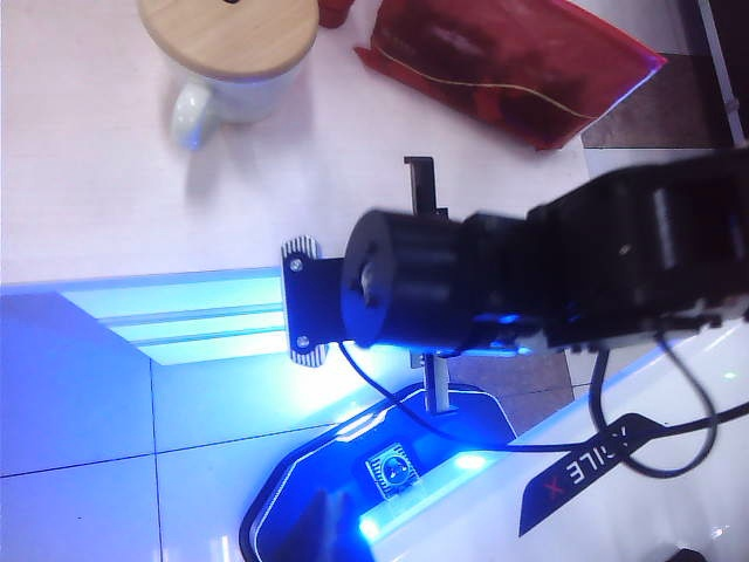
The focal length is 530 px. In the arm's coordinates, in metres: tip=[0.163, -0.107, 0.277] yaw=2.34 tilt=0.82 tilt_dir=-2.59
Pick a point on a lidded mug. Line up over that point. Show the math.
Lidded mug: pixel (228, 53)
Where the gripper would land: (256, 440)
Error right in the image ~ -0.047 m
Error up in the image ~ 0.221 m
Image right, in the arm's axes = (cos(yaw), sin(yaw)) = (cos(2.34), sin(2.34)) = (-0.696, 0.718)
Image up, in the arm's axes = (-sin(yaw), cos(yaw)) = (-0.718, -0.696)
Move = error right * image right + error up * image up = -0.047 * (-0.696, 0.718) + 0.221 * (-0.718, -0.696) = (-0.126, -0.188) m
Target = tip + move = (0.163, -0.107) + (-0.126, -0.188) = (0.037, -0.295) m
Distance to move = sqrt((-0.126)**2 + (-0.188)**2) = 0.226 m
Lined up to begin with (within 0.02 m)? 0.226 >= 0.02, so no
